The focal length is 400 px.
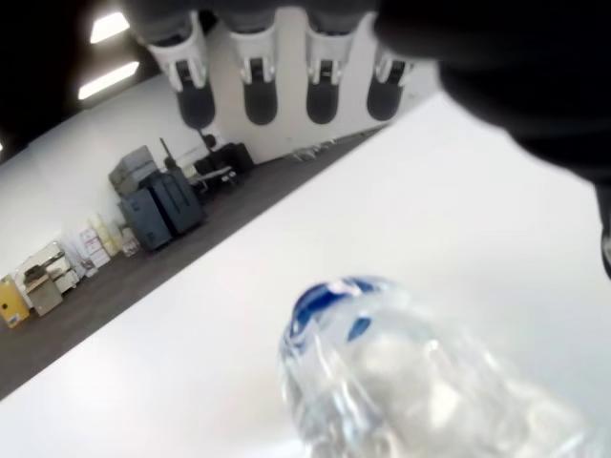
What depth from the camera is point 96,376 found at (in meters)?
0.316

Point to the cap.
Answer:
(328, 297)
